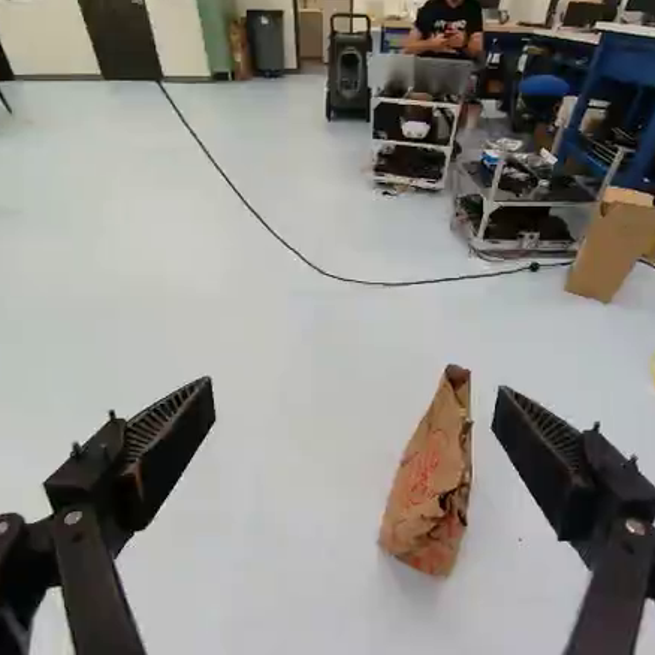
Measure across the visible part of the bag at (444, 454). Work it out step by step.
Actual size ≈ 46.0 cm
Edge pixels: (410, 565), (470, 373)
Size in pixels = sqrt((470 - 410)^2 + (565 - 373)^2) = 201 px
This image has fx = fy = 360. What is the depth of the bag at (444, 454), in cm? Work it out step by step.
Distance from the camera = focal length * actual size / size in pixels = 360 * 46.0 / 201 = 82.4 cm
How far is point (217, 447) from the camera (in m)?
1.056
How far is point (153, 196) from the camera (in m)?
2.333
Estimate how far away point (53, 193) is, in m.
2.323
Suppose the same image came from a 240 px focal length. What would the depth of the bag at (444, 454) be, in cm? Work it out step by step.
Distance from the camera = focal length * actual size / size in pixels = 240 * 46.0 / 201 = 54.9 cm
